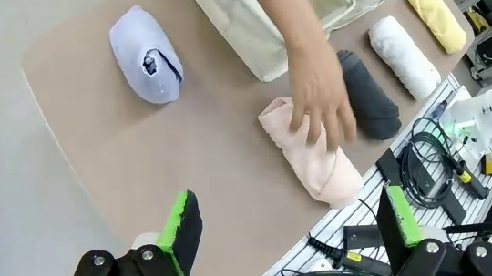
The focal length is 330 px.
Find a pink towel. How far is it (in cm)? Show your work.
Position in the image: (333, 181)
Edges: (273, 101), (349, 204)
Size in the image = √((349 − 273)² + (204 − 101)²) = 128 px
Physical size ≈ 23.8 cm
Depth = focal length × physical size / size in the image = 330 × 23.8 / 128 = 61.4 cm
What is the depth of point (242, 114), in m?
0.60
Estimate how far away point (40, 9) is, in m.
1.30
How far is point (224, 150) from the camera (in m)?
0.57
